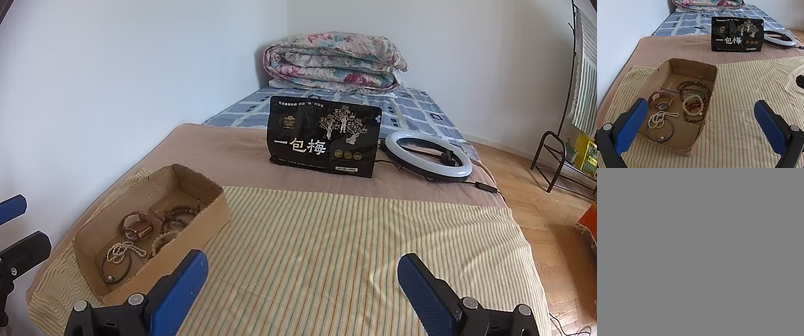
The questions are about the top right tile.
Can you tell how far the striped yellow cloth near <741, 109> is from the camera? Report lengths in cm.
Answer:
Approximately 33.7 centimeters.
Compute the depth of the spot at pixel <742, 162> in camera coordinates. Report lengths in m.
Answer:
Approximately 0.240 meters.
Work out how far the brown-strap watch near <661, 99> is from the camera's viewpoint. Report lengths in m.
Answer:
Approximately 0.366 meters.
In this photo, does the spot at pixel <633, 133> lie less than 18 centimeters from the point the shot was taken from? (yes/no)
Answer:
Yes.
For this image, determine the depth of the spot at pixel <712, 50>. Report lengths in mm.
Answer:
Approximately 554 millimeters.
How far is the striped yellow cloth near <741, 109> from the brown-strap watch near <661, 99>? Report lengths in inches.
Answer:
Approximately 8.9 inches.
